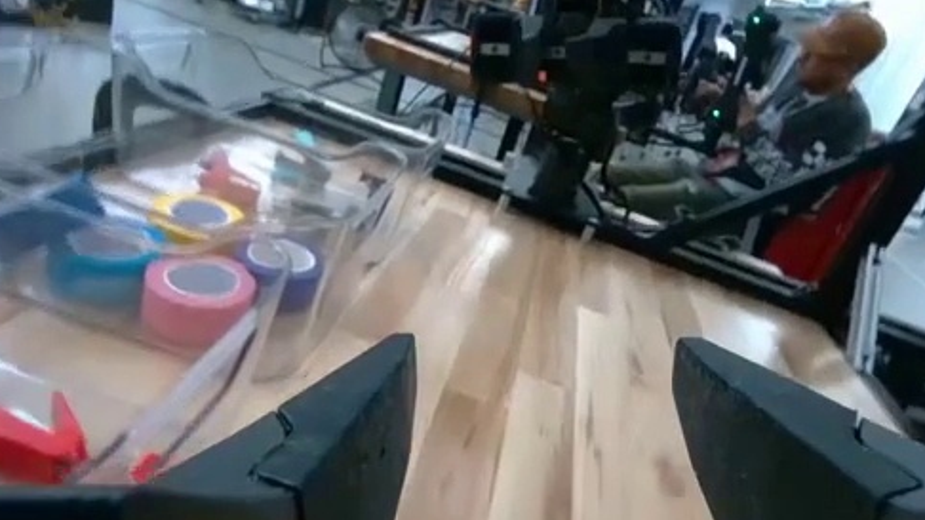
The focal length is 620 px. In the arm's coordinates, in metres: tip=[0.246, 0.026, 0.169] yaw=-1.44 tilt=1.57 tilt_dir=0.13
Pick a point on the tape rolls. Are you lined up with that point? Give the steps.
Tape rolls: at (168, 267)
Where the gripper would land, going straight down: below the image
Error right in the image ≈ -0.171 m
Error up in the image ≈ 0.243 m
Image right, in the arm's axes = (cos(yaw), sin(yaw)) = (cos(-1.44), sin(-1.44)) = (0.130, -0.991)
Image up, in the arm's axes = (-sin(yaw), cos(yaw)) = (0.991, 0.130)
Move = error right × image right + error up × image up = -0.171 × (0.130, -0.991) + 0.243 × (0.991, 0.130) = (0.219, 0.201) m
New position = tip + move = (0.246, 0.026) + (0.219, 0.201) = (0.465, 0.227) m
Distance to move = √(0.219² + 0.201²) = 0.297 m
Lined up (within 0.02 m)? 0.297 ≥ 0.02, so no
